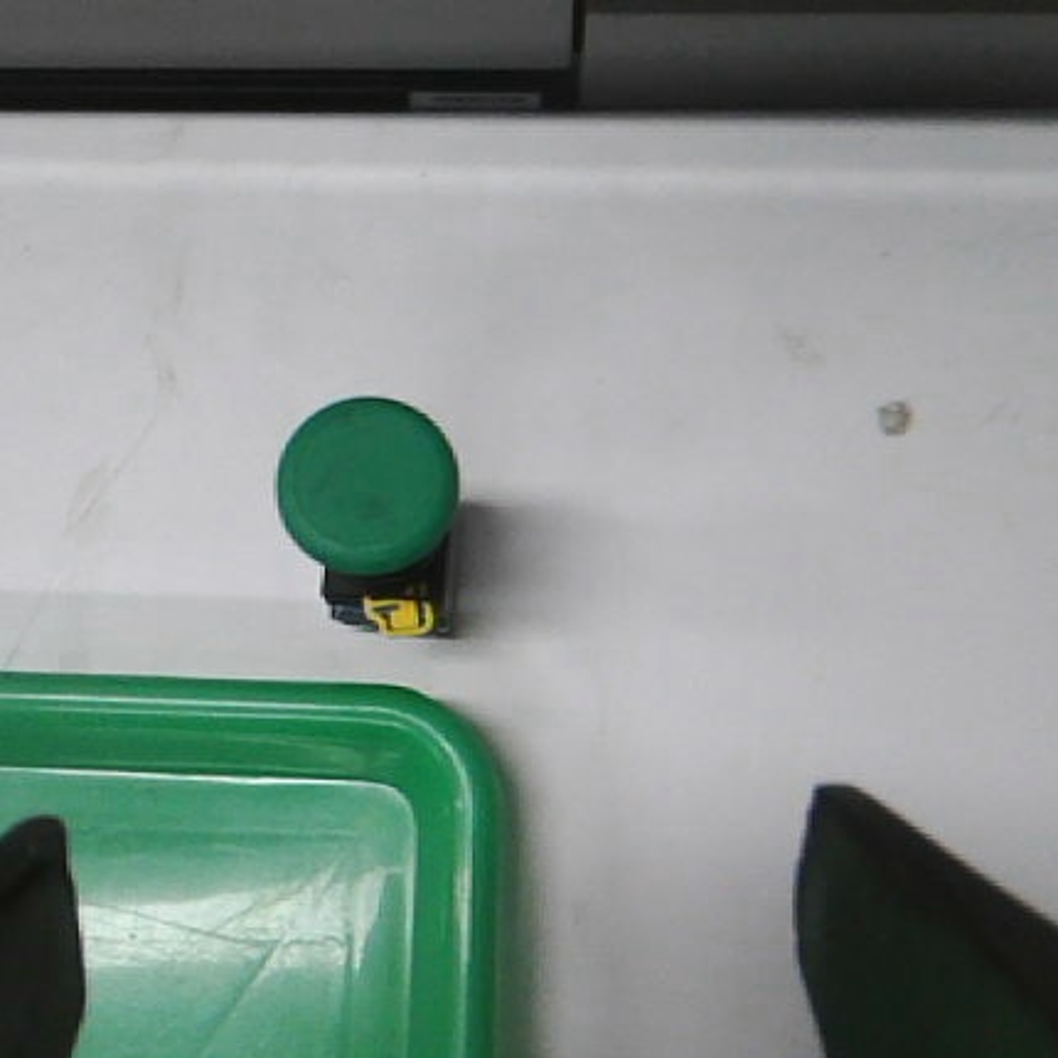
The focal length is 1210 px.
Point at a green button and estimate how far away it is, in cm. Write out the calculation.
Position in the image: (370, 481)
Edges: (276, 487), (456, 487)
Apparent span = 456 - 276 = 180 px
Actual span ≈ 3.7 cm
Depth = focal length * actual span / apparent span = 1210 * 3.7 / 180 = 24.9 cm
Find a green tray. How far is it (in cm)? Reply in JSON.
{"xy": [289, 842], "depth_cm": 30.6}
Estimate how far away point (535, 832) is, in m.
0.302
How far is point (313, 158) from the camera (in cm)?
36.2
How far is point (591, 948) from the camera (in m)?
0.294
